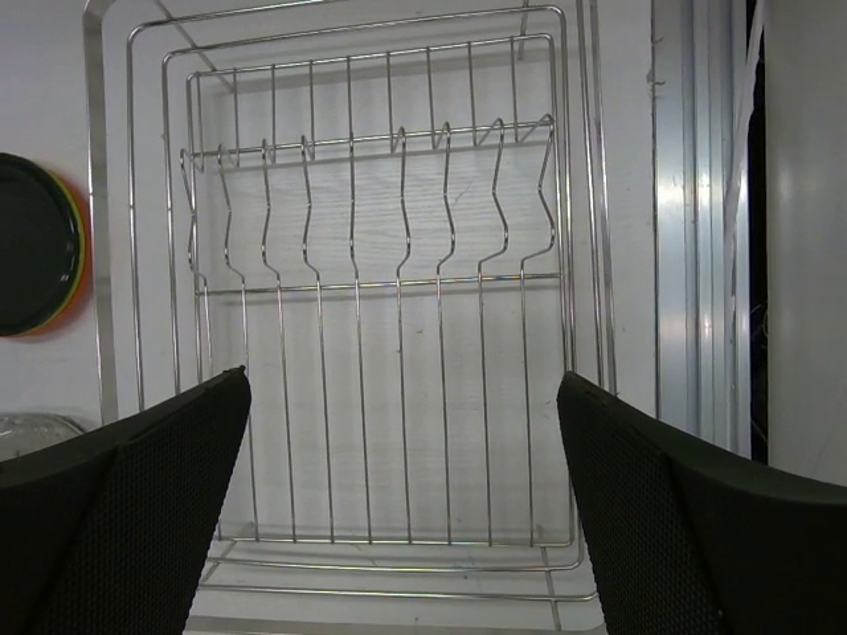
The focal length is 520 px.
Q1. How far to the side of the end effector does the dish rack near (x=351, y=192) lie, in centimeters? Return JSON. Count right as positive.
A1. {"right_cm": -5.3}

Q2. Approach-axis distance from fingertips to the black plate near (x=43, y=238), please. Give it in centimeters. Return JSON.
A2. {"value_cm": 24.1}

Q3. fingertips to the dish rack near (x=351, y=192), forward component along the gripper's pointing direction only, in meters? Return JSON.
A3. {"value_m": 0.257}

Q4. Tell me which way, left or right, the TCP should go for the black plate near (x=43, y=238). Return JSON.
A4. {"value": "left"}

